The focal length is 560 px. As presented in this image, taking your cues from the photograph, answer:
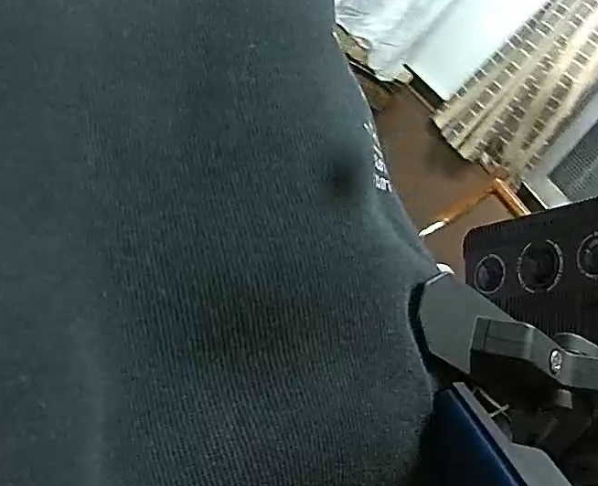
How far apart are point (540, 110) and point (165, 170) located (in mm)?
1666

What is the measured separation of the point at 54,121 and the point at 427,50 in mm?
1909

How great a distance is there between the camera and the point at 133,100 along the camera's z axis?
0.103m

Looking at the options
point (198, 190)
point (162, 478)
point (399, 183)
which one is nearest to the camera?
point (162, 478)

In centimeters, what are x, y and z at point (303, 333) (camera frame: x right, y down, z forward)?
(0.1, 1.6, 10.2)

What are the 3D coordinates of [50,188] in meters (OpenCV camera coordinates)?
(-0.042, -0.009, 0.090)

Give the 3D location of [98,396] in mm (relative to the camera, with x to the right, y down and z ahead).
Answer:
(-31, 24, 82)

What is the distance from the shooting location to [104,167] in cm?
9.7

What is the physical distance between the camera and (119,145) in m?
0.099

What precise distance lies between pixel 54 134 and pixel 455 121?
5.644 feet

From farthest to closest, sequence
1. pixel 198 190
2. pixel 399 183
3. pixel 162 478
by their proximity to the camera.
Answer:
1. pixel 399 183
2. pixel 198 190
3. pixel 162 478

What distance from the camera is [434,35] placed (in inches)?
70.99

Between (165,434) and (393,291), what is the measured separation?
54mm

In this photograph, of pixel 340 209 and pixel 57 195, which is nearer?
pixel 57 195

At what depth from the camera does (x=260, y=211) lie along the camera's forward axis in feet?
0.349

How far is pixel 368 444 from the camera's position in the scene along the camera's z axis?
99 mm

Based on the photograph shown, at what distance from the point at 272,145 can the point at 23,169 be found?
0.049 meters

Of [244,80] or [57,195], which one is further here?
[244,80]

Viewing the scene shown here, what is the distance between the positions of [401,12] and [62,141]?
174.9cm

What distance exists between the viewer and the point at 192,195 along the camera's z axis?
10.2cm

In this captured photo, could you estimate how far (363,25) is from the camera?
63.77 inches

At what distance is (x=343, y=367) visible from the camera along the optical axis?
0.103 m

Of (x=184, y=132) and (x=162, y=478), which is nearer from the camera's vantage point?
(x=162, y=478)
